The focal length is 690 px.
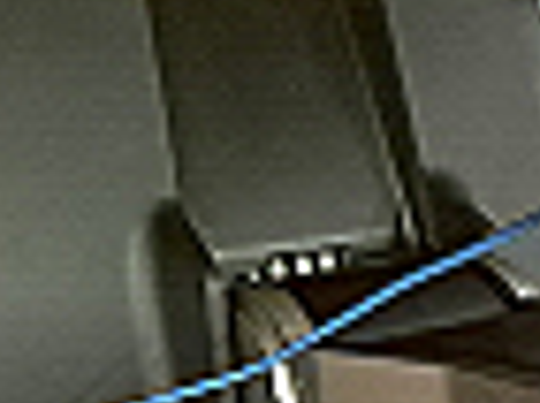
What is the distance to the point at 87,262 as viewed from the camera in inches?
16.01

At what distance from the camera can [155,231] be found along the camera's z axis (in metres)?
0.423

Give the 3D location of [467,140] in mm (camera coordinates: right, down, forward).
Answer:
(147, -46, 545)

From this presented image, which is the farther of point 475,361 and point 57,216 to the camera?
point 57,216

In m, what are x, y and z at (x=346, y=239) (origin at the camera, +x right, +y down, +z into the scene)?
(0.054, 0.027, 0.515)

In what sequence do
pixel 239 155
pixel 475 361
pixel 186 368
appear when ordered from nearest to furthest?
pixel 475 361 < pixel 186 368 < pixel 239 155

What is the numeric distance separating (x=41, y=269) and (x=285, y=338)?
0.150m

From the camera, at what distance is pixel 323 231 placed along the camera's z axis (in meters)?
0.509

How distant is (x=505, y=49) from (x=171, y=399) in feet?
1.266

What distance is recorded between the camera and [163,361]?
1.333ft

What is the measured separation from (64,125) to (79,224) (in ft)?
0.208

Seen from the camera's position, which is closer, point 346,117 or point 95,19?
point 95,19

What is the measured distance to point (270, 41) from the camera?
1.728 feet

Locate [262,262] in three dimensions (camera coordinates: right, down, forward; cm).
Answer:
(-0.6, 4.3, 48.9)

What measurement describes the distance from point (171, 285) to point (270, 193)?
11.8cm

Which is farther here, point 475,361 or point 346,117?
point 346,117

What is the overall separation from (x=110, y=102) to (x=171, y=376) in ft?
0.573

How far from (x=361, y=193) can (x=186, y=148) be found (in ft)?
0.452

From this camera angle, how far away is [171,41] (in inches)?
19.44

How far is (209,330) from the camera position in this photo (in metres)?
0.395

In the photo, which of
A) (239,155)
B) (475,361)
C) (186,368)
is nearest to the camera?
(475,361)

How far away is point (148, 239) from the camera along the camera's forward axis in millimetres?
420

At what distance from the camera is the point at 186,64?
1.620ft
